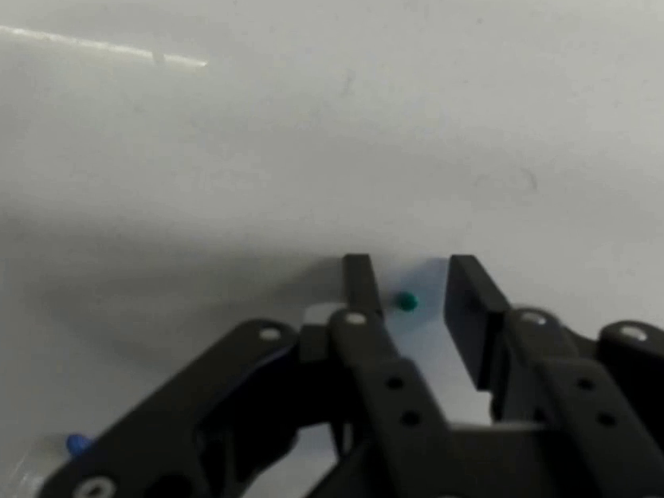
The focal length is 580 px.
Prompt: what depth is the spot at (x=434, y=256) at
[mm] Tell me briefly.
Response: Depth: 179 millimetres.

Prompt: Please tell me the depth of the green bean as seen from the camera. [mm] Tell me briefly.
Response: 184 millimetres from the camera.

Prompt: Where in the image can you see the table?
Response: (x=268, y=151)

